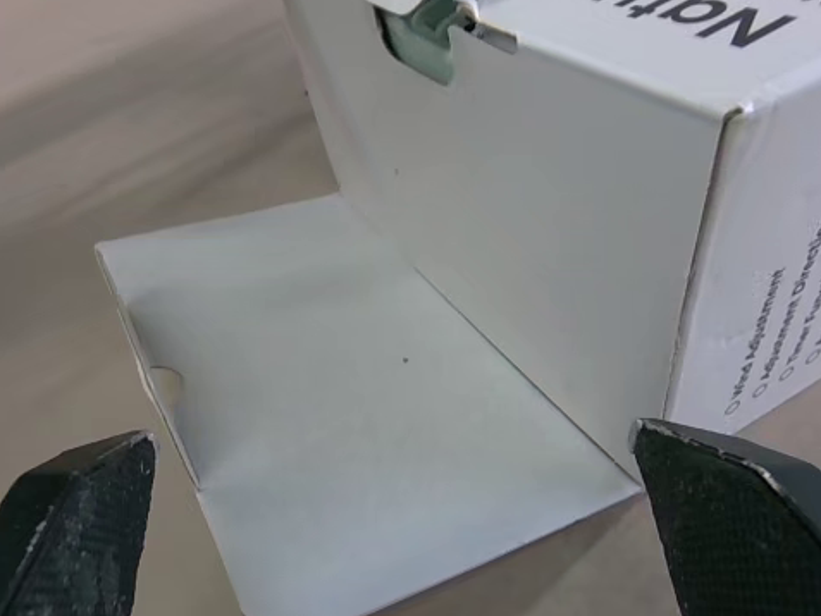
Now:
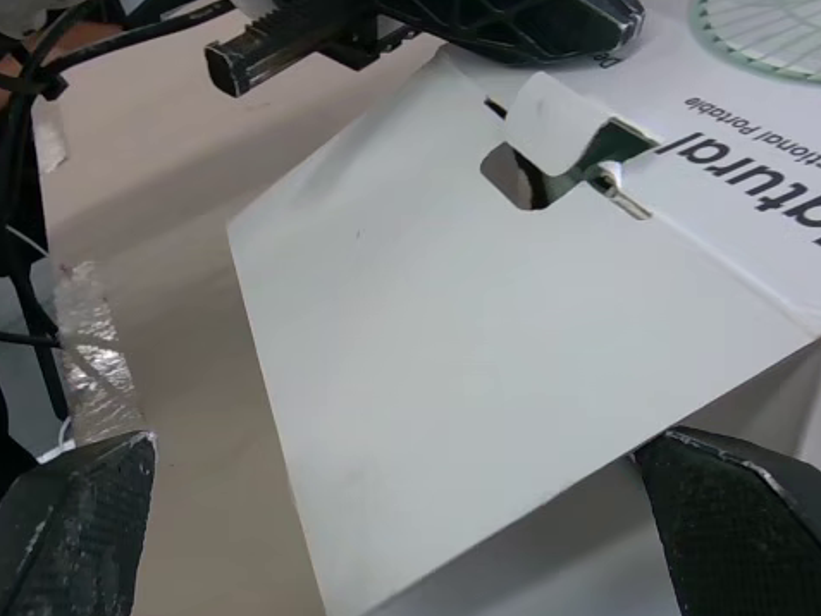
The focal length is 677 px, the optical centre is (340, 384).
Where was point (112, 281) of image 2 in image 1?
out of view
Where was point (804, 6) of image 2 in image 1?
out of view
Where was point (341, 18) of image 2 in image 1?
out of view
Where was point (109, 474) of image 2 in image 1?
on the gripper
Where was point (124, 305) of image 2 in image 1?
out of view
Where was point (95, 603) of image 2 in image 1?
on the gripper
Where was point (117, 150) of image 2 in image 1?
out of view
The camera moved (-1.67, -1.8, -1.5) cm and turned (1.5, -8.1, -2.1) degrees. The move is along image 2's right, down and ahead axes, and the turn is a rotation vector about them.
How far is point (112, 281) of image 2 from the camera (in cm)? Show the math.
In image 1: out of view, so can't triangulate
Estimated depth ≈ 32.5 cm
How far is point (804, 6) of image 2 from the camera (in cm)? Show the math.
In image 1: out of view, so can't triangulate
Estimated depth ≈ 14.7 cm
